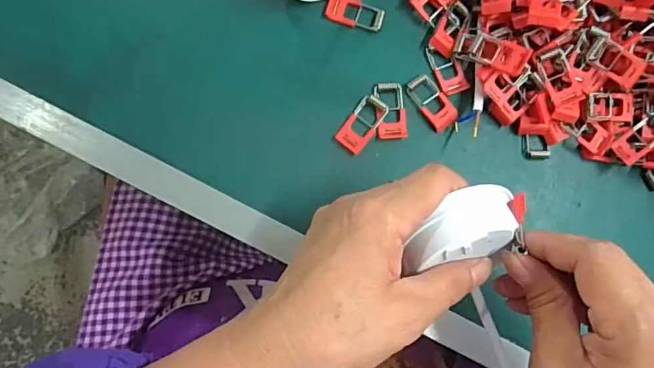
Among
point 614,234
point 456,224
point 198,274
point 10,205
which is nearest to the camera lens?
point 456,224

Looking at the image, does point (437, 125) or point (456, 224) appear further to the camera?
point (437, 125)

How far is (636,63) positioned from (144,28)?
30.3 centimetres

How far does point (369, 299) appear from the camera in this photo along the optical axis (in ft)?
0.672

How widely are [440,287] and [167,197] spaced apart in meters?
0.168

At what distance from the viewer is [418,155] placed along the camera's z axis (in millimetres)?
311

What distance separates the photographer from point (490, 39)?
0.989ft

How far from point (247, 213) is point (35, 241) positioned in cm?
89.4

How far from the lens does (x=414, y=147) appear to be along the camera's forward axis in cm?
31.1

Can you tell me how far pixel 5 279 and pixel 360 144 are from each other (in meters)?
0.997

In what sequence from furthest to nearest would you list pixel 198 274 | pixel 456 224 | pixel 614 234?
pixel 198 274 → pixel 614 234 → pixel 456 224

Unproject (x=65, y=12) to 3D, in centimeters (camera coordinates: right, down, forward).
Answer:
(-15.9, -10.5, 31.6)

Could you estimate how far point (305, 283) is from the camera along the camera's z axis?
211 millimetres

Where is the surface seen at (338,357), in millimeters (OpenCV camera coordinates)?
(5, 72, 203)

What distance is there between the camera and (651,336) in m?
0.180

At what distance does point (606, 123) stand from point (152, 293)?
0.375 m

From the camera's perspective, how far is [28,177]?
1.016 m

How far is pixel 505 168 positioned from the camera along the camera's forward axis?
0.316 metres

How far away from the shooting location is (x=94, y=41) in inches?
12.40

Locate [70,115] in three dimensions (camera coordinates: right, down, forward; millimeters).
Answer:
(-149, -40, 302)

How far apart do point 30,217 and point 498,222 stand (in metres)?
1.009

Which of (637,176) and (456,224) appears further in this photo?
(637,176)

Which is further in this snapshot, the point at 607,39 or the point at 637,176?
the point at 637,176
